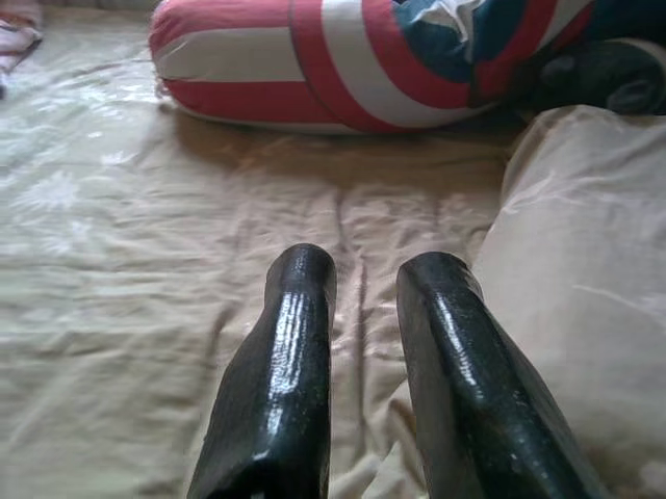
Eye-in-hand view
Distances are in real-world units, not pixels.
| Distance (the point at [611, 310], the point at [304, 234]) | 32.6 cm |
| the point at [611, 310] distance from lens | 29.7 cm |
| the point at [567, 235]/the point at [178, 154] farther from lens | the point at [178, 154] |
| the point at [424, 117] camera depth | 64.8 cm |
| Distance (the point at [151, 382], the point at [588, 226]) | 41.0 cm |
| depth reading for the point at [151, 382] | 35.2 cm |
